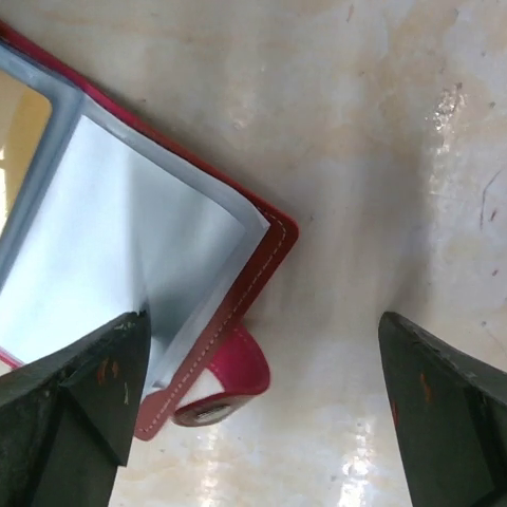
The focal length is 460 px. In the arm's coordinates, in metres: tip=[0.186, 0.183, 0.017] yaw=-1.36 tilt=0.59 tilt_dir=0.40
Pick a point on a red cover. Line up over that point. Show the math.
Red cover: at (240, 369)
Going straight down, the gripper lands at: (263, 312)
Offset right in the picture ≈ -0.007 m
Offset up in the picture ≈ -0.020 m
Picture right, in the arm's axes = (cos(yaw), sin(yaw)) = (cos(-1.36), sin(-1.36)) = (0.209, -0.978)
Picture up, in the arm's axes = (-sin(yaw), cos(yaw)) = (0.978, 0.209)
Move = offset right × picture right + offset up × picture up = -0.007 × (0.209, -0.978) + (-0.020) × (0.978, 0.209) = (-0.021, 0.003) m
New position = tip + move = (0.186, 0.183) + (-0.021, 0.003) = (0.165, 0.186) m
Distance to move = √((-0.021)² + 0.003²) = 0.021 m
Lined up before the move (within 0.02 m)? 0.021 ≥ 0.02, so no
